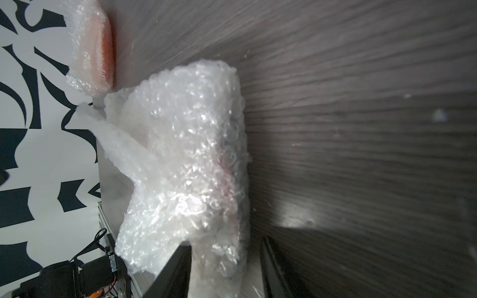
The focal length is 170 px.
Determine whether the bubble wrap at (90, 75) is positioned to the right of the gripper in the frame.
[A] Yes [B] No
B

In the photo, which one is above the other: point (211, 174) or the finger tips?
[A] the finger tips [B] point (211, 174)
B

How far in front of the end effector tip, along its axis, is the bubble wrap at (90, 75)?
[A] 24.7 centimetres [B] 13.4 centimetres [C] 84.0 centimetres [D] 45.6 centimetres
A

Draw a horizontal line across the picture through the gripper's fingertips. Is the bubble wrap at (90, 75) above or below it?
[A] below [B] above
B

